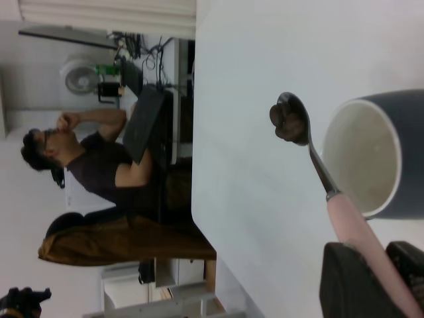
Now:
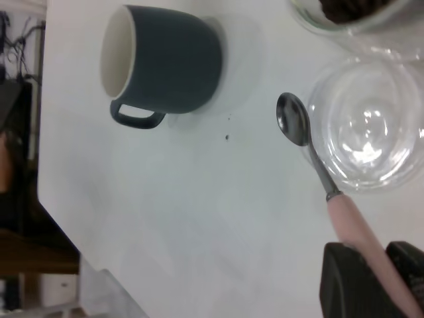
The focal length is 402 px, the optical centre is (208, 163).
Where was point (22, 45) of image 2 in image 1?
[160, 53]
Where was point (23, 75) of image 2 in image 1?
[163, 83]
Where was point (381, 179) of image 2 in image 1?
out of view
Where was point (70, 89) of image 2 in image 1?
[231, 124]
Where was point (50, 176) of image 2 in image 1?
[206, 204]
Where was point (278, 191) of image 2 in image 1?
out of view
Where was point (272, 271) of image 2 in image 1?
out of view
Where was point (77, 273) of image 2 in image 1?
[209, 262]
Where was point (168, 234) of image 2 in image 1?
out of view
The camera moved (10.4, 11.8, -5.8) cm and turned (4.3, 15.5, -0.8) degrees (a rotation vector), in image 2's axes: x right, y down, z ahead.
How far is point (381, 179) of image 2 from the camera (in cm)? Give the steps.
In image 1: out of view, so can't triangulate
Depth ~ 24.5 cm
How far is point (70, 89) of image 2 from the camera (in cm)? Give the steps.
In image 1: (231, 124)
Lens distortion: small
Corrected for the turn = (231, 124) rotated by (-4.3, -15.5, 0.8) degrees = (121, 154)
Parallax in y = 154 - 89 = 65 px
Pixels from centre = 154 - 163 = -9 px
Depth = (focal length * move down - pixels from centre * move ahead) / parallax = (402 * 11.8 - (-9) * (-5.8)) / 65 = (4743.6 - 52.2) / 65 = 4691.4 / 65 = 72.2 cm
